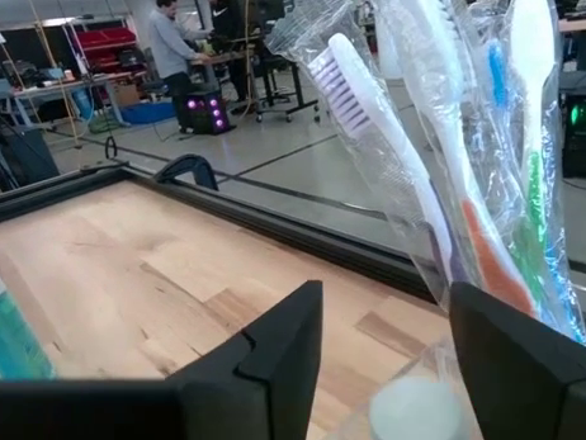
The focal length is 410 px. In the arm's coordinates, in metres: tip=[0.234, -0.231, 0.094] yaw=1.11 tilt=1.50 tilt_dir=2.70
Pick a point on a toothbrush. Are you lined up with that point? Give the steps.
Toothbrush: pixel (363, 110)
Where the gripper would land if lowered vertically: (403, 414)
Offset right in the picture ≈ 0.001 m
Offset up in the picture ≈ 0.037 m
Picture right, in the arm's axes = (cos(yaw), sin(yaw)) = (cos(1.11), sin(1.11)) = (0.445, 0.896)
Picture up, in the arm's axes = (-sin(yaw), cos(yaw)) = (-0.896, 0.445)
Move = offset right × picture right + offset up × picture up = 0.001 × (0.445, 0.896) + 0.037 × (-0.896, 0.445) = (-0.033, 0.017) m
Goal = tip + move = (0.234, -0.231) + (-0.033, 0.017) = (0.201, -0.214) m
Distance to move = √((-0.033)² + 0.017²) = 0.037 m
Lined up (within 0.02 m)? 0.037 ≥ 0.02, so no
